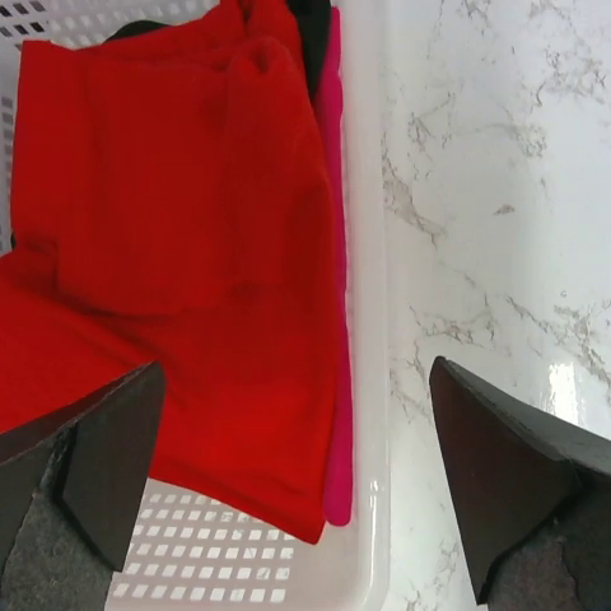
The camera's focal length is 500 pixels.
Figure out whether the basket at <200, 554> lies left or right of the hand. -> left
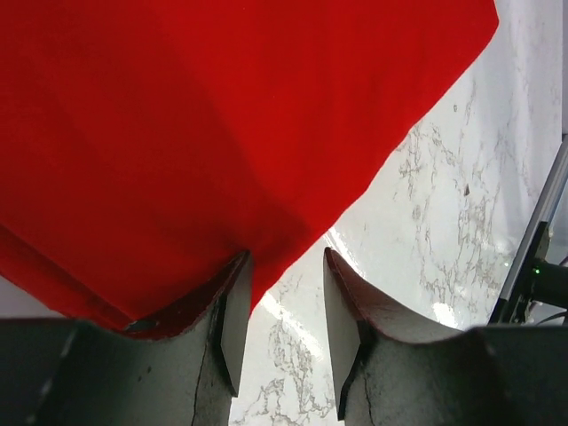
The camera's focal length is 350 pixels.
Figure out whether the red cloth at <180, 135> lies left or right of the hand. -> left
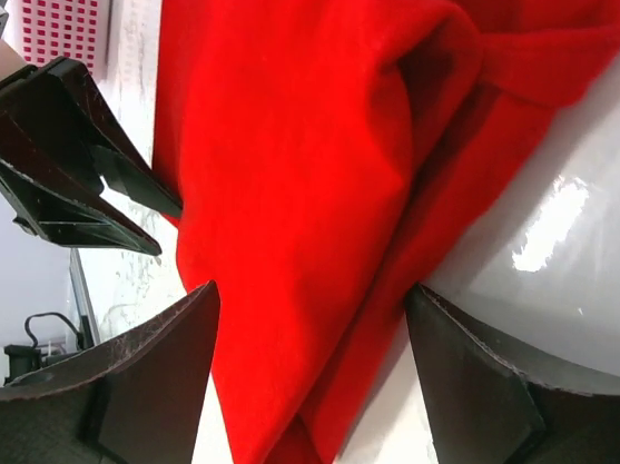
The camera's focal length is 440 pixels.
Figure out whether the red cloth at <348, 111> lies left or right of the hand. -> right
